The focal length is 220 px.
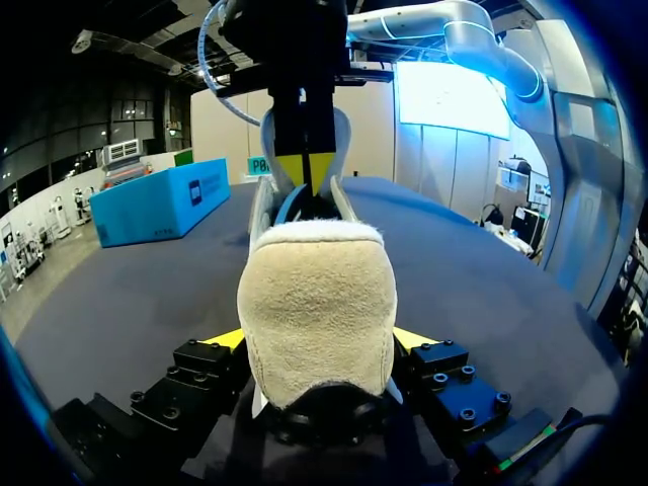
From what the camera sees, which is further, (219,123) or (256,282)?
(219,123)

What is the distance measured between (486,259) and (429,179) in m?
2.219

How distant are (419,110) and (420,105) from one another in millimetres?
52

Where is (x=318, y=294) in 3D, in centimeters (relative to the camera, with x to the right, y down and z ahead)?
(-0.1, 1.3, 6.0)

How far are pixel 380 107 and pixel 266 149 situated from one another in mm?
2164

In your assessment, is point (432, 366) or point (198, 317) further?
point (198, 317)

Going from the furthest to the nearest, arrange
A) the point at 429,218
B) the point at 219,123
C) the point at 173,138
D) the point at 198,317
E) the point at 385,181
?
the point at 173,138 > the point at 219,123 > the point at 385,181 > the point at 429,218 > the point at 198,317

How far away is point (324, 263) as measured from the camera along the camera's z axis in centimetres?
6.1

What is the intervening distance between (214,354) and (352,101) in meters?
2.296

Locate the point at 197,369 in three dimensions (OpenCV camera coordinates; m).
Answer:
(-0.047, 0.045, 0.061)

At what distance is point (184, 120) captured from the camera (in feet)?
15.521

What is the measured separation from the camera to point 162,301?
195 millimetres

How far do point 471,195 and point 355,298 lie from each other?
283.1 cm

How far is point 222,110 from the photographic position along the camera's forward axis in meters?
1.962

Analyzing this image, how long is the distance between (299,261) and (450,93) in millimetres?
2082

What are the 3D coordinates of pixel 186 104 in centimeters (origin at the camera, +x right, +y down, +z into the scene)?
(-420.9, -445.7, 453.1)

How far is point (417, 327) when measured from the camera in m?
0.167

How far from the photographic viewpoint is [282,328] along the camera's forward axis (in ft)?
0.205

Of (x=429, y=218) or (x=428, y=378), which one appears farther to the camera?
(x=429, y=218)

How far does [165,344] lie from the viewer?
0.141m

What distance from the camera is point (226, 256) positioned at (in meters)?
0.293

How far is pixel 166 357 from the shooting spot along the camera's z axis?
0.129 m

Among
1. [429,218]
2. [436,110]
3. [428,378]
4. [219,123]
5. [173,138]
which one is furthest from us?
[173,138]
